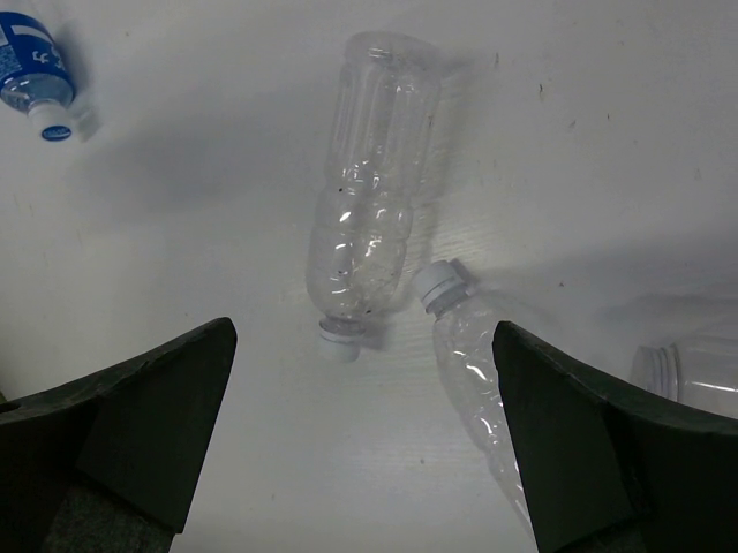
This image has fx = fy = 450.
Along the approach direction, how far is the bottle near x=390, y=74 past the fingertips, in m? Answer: about 0.224 m
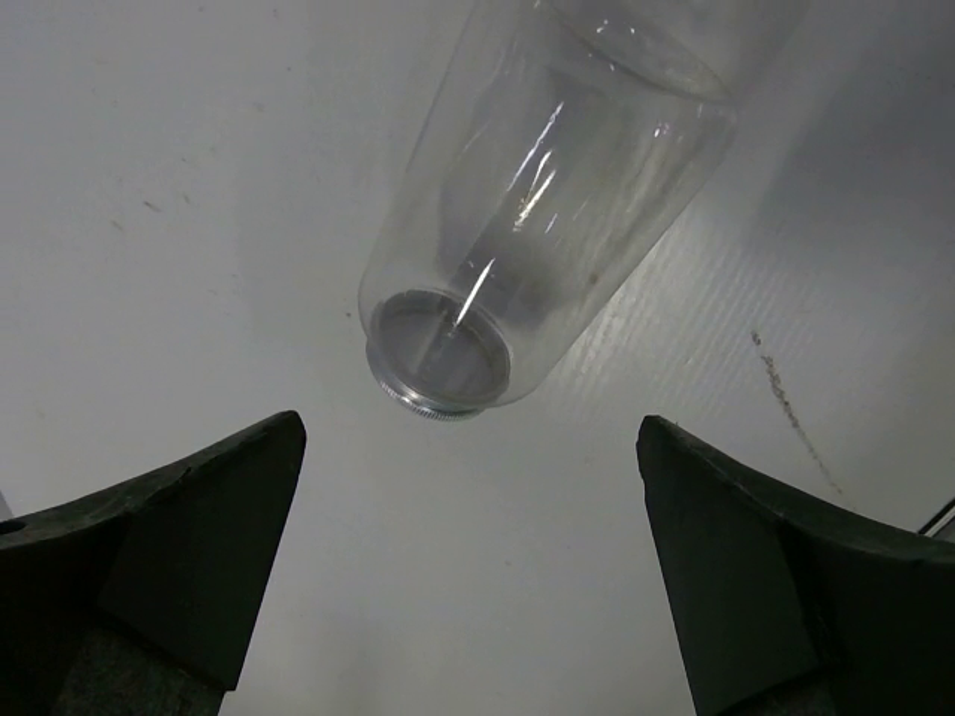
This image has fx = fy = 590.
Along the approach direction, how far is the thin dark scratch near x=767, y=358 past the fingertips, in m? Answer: about 0.048 m
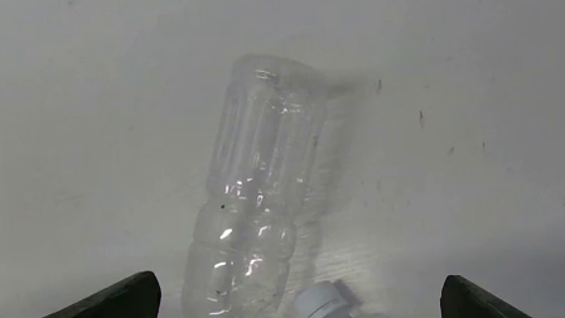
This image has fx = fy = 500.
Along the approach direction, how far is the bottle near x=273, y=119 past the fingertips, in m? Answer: about 0.174 m
